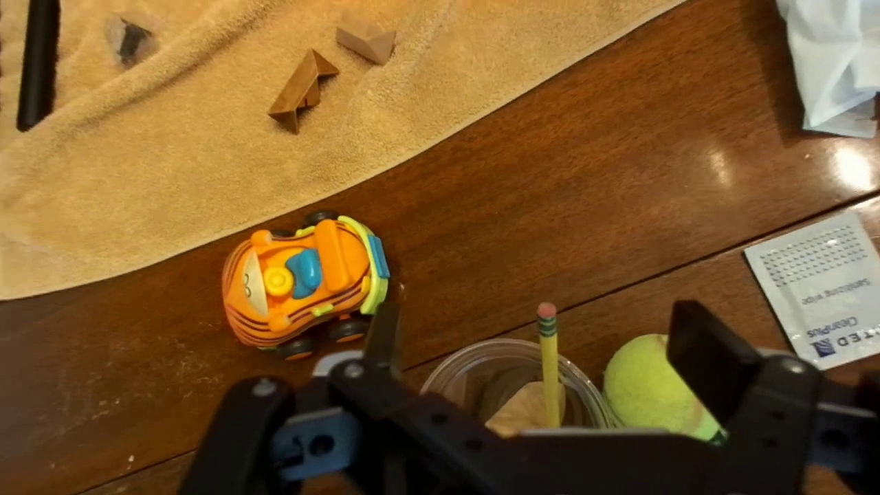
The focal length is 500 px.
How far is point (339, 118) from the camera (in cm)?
40.3
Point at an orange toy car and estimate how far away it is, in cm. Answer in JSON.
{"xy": [310, 282], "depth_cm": 32.8}
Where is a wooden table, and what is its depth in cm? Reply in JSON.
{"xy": [549, 192], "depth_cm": 35.6}
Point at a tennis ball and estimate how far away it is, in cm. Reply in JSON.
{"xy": [650, 385], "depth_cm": 25.5}
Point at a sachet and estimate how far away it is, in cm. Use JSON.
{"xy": [821, 289], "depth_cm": 29.5}
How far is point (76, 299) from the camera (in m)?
0.461
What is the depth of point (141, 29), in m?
0.474
